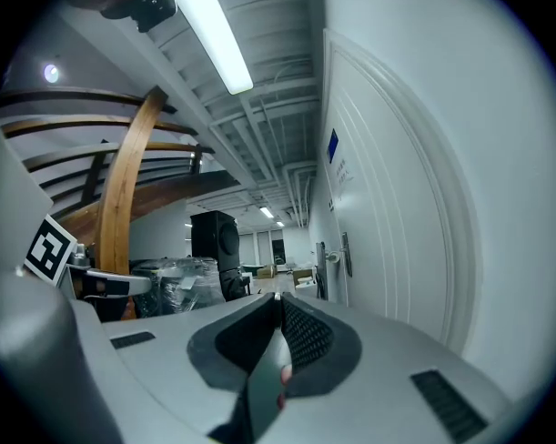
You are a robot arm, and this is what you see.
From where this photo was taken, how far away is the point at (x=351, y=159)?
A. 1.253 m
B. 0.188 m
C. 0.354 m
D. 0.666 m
D. 0.666 m
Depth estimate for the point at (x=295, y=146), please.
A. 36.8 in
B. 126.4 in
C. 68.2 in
C. 68.2 in
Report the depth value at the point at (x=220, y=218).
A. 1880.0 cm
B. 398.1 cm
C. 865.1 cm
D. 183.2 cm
D. 183.2 cm
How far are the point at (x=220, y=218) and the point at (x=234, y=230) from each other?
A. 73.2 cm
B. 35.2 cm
B. 35.2 cm
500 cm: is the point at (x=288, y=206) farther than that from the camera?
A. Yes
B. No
B. No
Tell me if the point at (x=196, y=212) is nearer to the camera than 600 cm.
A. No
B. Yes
B. Yes
